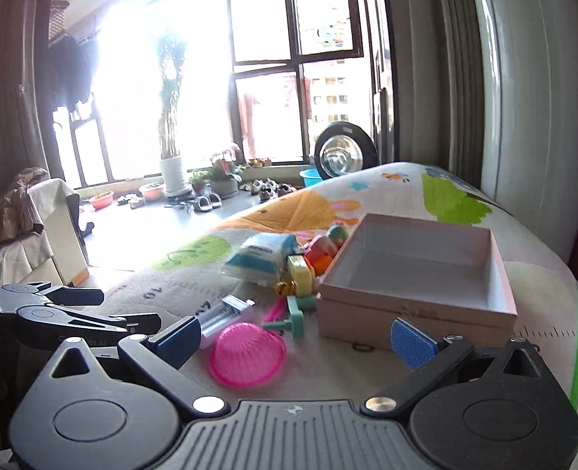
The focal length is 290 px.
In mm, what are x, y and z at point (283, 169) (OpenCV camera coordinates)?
(-54, -611, 2701)

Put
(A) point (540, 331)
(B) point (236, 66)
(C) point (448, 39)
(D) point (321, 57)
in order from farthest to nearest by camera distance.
(B) point (236, 66) → (D) point (321, 57) → (C) point (448, 39) → (A) point (540, 331)

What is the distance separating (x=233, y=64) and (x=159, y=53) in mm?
803

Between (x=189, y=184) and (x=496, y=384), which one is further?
(x=189, y=184)

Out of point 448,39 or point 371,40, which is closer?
point 448,39

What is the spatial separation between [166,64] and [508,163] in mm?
3004

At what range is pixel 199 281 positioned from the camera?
42.4cm

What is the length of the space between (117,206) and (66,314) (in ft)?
10.98

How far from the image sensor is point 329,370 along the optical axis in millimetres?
262

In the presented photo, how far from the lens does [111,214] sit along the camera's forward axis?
2.72 meters

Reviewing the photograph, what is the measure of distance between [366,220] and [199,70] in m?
2.92

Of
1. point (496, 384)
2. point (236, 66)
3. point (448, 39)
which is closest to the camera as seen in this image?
point (496, 384)

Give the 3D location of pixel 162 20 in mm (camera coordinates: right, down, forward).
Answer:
(-1325, -2242, 2231)

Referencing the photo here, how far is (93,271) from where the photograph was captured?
1601 millimetres

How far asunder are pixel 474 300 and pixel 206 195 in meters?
2.45

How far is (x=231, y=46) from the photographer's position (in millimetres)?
2404

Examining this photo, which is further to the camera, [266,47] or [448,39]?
[266,47]

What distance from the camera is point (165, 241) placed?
1.96m

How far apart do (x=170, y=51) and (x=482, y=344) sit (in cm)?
322.2

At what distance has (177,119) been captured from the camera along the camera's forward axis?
2667 mm

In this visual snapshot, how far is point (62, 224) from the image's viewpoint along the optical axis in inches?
50.88

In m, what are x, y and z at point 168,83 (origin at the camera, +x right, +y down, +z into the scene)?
(-1.220, -1.539, 2.494)

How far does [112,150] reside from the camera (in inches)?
126.32
